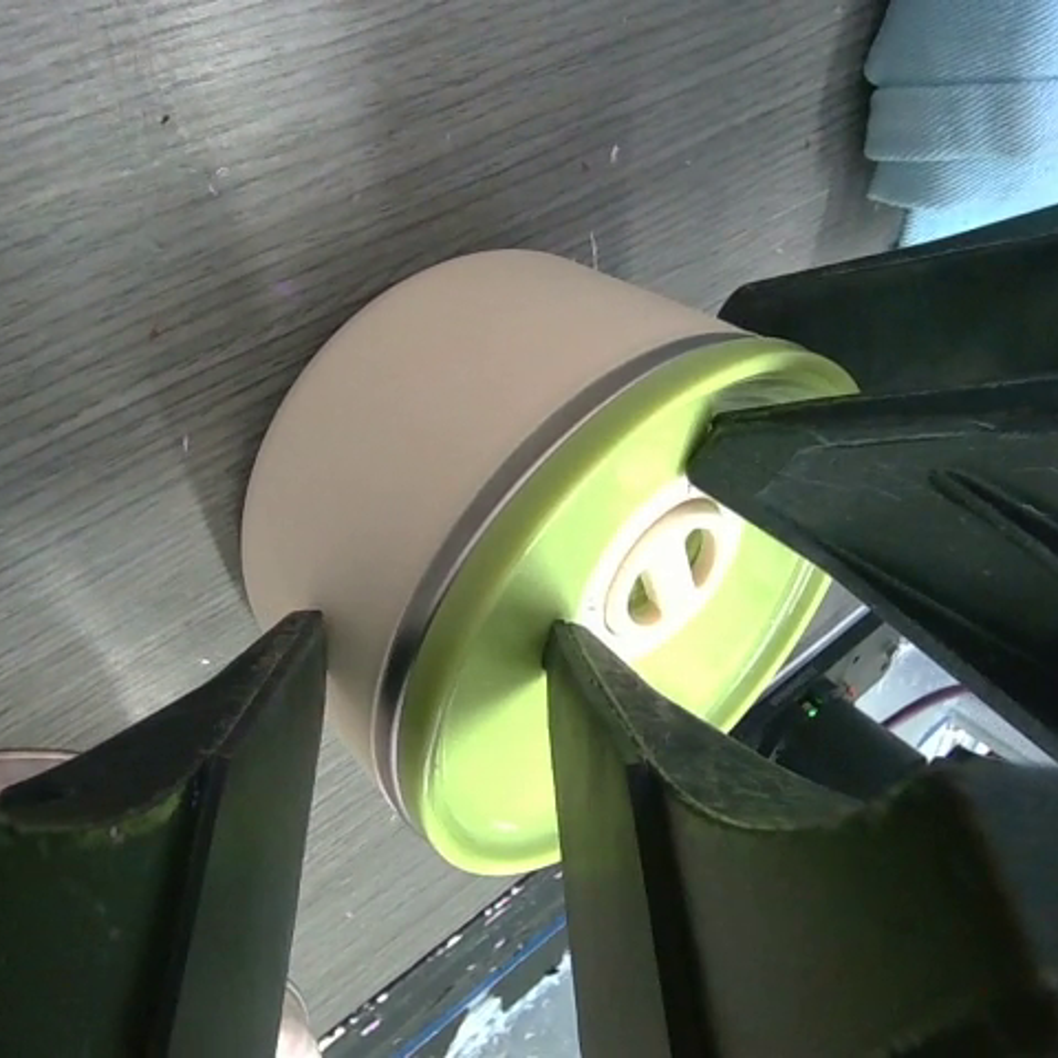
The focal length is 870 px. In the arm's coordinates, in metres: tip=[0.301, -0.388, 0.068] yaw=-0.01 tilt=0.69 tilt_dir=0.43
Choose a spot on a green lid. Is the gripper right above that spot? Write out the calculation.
Green lid: pixel (472, 717)
Where the gripper would land: (429, 631)
Error right in the image ≈ -0.002 m
Error up in the image ≈ -0.006 m
Image right, in the arm's axes = (cos(yaw), sin(yaw)) = (cos(-0.01), sin(-0.01)) = (1.000, -0.010)
Image up, in the arm's axes = (-sin(yaw), cos(yaw)) = (0.010, 1.000)
Move = error right × image right + error up × image up = -0.002 × (1.000, -0.010) + (-0.006) × (0.010, 1.000) = (-0.002, -0.006) m
Target = tip + move = (0.301, -0.388) + (-0.002, -0.006) = (0.299, -0.394) m
Distance to move = √((-0.002)² + (-0.006)²) = 0.006 m
Lined up (within 0.02 m)? 0.006 < 0.02, so yes
